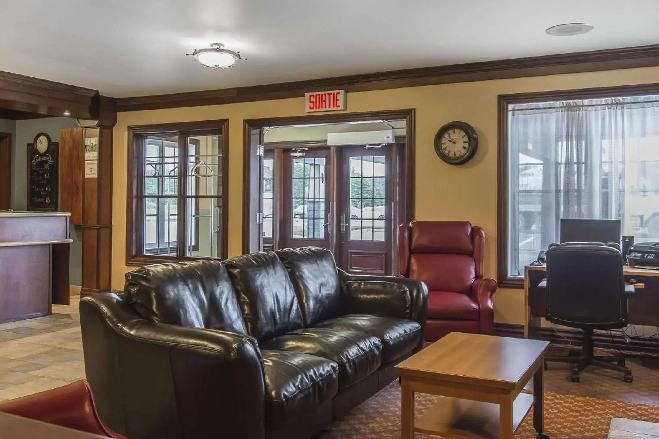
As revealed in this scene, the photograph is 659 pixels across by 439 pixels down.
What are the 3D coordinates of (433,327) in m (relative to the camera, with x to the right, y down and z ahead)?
(0.79, 0.82, 4.48)

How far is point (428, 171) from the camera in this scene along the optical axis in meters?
5.43

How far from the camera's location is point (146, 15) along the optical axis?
3941 mm

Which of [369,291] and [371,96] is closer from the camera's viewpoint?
[369,291]

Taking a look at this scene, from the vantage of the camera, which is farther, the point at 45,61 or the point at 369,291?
the point at 45,61

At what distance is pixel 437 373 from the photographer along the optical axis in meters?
2.44

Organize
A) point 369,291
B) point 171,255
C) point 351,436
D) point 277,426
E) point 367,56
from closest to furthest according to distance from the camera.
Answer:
point 277,426, point 351,436, point 369,291, point 367,56, point 171,255

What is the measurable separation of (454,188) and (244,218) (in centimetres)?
232

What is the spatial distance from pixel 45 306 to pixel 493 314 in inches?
176

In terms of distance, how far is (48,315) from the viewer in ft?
20.1

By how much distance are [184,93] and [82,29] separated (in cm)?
239

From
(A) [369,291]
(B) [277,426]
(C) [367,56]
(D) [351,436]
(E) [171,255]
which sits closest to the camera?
(B) [277,426]

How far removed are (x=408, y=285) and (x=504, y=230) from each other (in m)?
1.64

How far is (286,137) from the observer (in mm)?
8364

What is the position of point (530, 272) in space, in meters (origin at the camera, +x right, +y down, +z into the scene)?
(1.65, 0.43, 4.80)

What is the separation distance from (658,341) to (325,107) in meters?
3.61

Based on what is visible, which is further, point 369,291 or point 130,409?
point 369,291

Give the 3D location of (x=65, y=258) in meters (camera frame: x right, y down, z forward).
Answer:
(-2.90, 0.43, 6.52)

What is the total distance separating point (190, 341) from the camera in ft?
7.66

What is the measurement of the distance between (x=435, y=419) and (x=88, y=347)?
5.22 ft

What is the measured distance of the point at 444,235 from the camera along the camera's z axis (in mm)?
5071

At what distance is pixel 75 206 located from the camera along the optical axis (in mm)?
7266

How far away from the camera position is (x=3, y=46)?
15.7 feet
